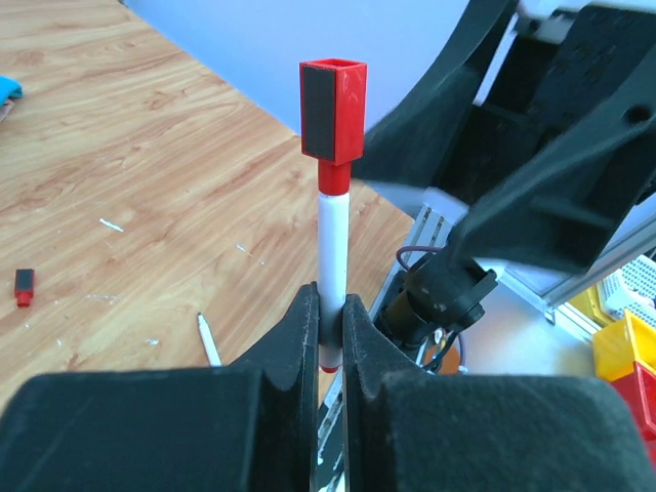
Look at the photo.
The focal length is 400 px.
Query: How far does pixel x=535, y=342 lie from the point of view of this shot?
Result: 0.656 metres
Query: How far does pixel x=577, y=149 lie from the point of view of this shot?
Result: 0.132 metres
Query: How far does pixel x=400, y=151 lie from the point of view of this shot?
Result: 0.181 metres
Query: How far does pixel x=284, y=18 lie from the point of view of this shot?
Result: 0.675 metres
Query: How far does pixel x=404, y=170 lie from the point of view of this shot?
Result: 0.190 metres
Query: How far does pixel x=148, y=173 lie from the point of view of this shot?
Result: 0.498 metres
